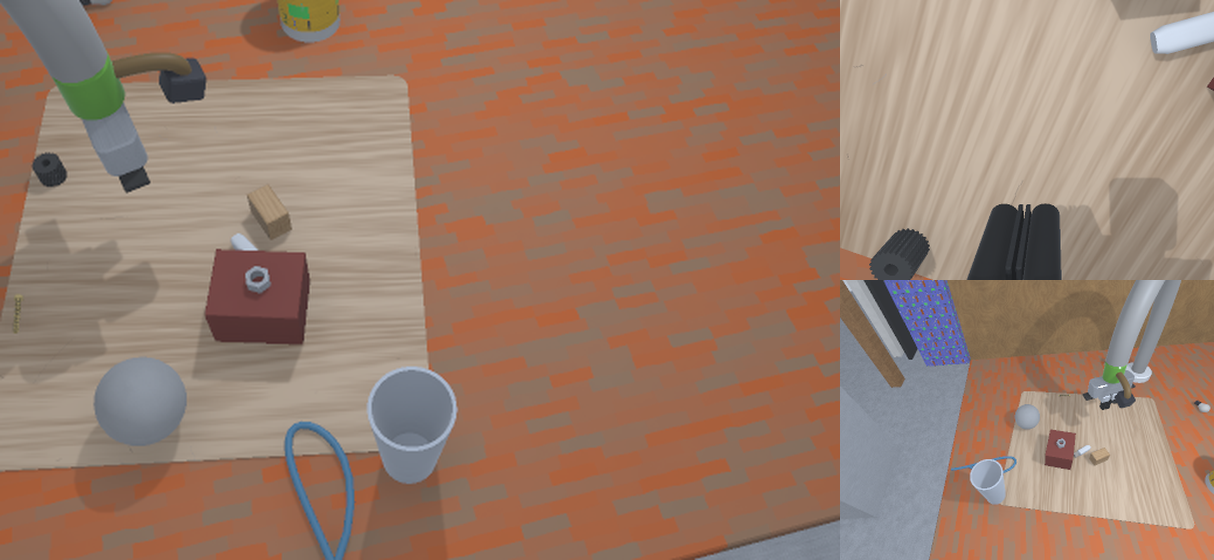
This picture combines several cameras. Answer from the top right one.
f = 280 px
### Tell me how much farther the gripper must advance to line up with the plug. Measure in millimetres.
About 67mm along the axis.

### Tell me how much farther the gripper must advance to line up with the gear. Measure in millimetres.
About 56mm along the axis.

### For alignment with the plug, how should the TCP move across and up or down in its own frame? Measure in millimetres.
85mm to the right and 65mm up should do it.

### As viewed from the wrist camera, by how much is the gear above or below the gripper's line? Measure in millimetres.
Shift 64mm down to line up.

### Left or right: which way must the jaws travel to line up with the gear?
From what I can see, left.

